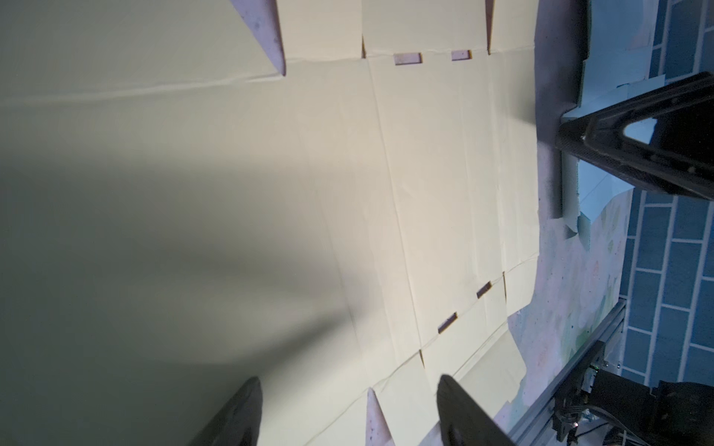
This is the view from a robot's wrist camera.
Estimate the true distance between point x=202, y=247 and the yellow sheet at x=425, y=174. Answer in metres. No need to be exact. 0.11 metres.
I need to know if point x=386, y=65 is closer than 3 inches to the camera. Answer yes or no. No.
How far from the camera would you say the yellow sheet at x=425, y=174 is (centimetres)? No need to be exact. 14 centimetres.
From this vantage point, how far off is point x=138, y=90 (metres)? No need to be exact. 0.07 metres.
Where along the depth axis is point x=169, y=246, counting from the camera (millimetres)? 79 millimetres.
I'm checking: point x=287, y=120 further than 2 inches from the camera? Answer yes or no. Yes.
